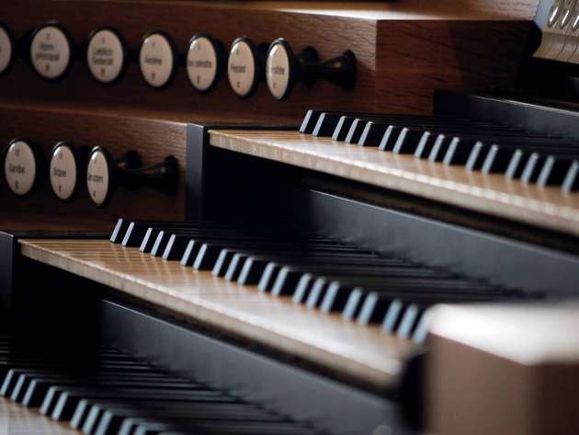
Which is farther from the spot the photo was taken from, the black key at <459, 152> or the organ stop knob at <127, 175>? The organ stop knob.
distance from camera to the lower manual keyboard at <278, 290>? 36.3 in.
